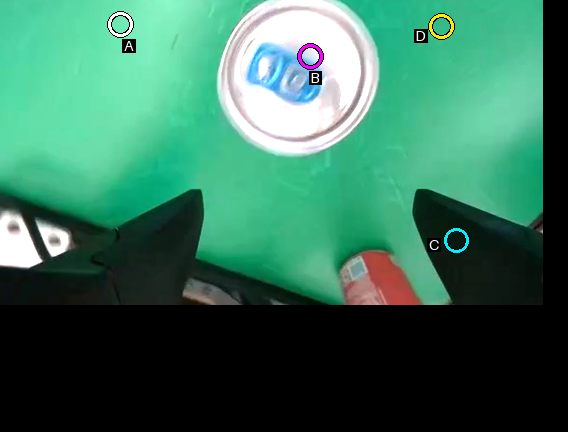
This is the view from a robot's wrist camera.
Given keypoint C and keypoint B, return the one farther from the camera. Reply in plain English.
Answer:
Farther: keypoint B
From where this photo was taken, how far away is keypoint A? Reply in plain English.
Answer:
21.6 centimetres.
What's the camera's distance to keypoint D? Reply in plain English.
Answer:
I'd say 22.9 centimetres.
